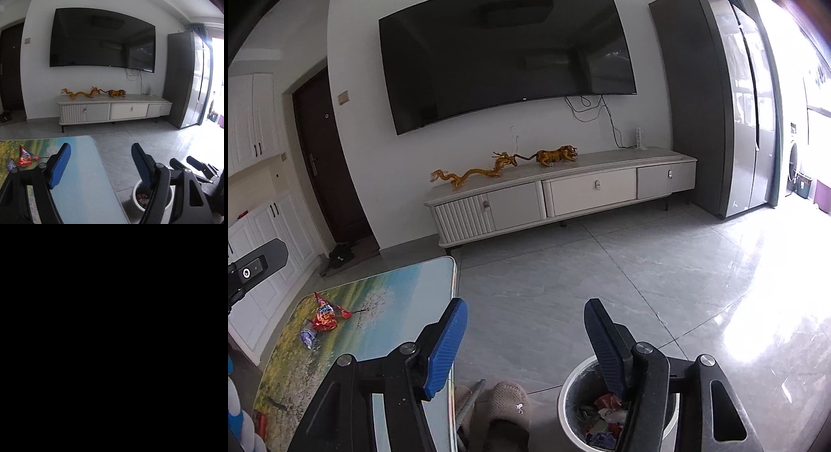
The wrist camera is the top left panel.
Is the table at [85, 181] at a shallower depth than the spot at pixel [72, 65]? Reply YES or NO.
YES
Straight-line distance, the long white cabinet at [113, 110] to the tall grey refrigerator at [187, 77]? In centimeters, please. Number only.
135.1
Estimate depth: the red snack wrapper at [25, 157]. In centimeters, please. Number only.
26.5
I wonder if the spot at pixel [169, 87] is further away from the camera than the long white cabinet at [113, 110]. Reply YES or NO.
YES
